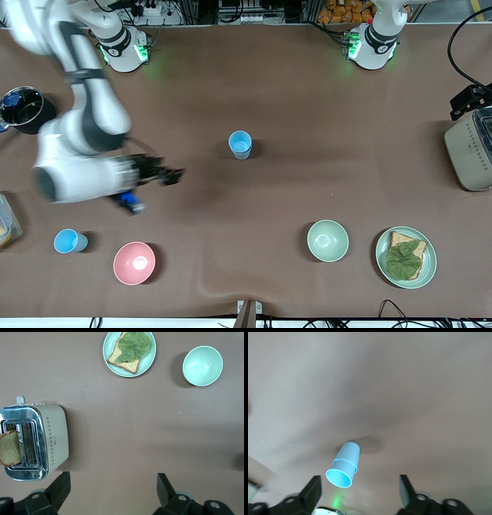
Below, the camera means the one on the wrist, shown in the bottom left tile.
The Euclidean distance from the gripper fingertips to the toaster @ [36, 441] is 0.405 m.
